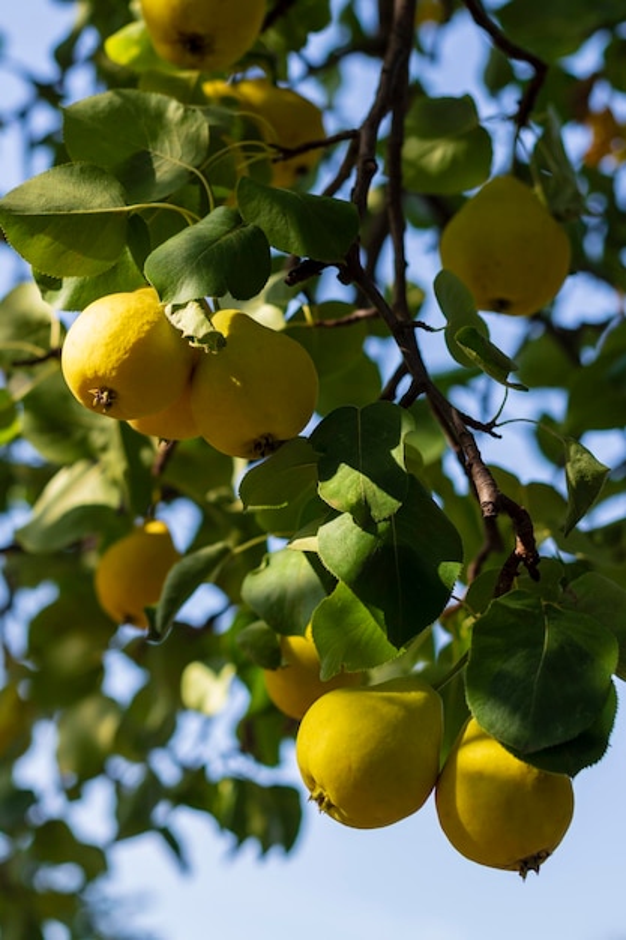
Prompt: Order the green leaf @ (397, 563) and the spot at (135, 186) by distance to the camera: which is closest?
Response: green leaf @ (397, 563)

Prompt: How far is the ripe yellow pear @ (371, 751) from where the picture was taken, in centimeters? Leave out the unit.
Response: 87.3

Prompt: What's the distance from my viewpoint to the spot at (116, 380), in centimeters? Leave out the unit.
Response: 90.2

Prompt: Would you say the spot at (352, 733) sits under 210 centimeters away from the camera? Answer yes or no.
Response: yes

Prompt: Need depth of the spot at (260, 449) from the camera. (in centimeters) Leave out the unit.
Response: 94.5

Prompt: How far from the green leaf @ (397, 563) is the ripe yellow pear @ (371, 751), in centimeters? Leave out the unit.
Response: 8.8

